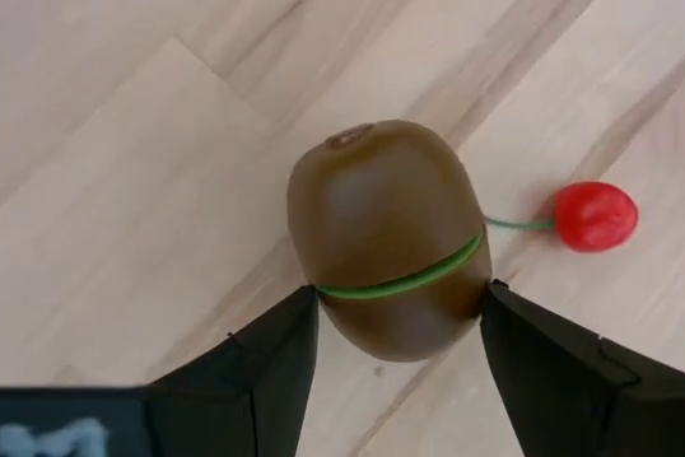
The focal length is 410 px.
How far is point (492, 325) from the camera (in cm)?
9.6
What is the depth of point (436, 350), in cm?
10.6
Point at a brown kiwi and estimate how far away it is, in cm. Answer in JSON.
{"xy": [387, 236], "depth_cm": 9.3}
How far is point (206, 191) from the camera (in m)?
0.134
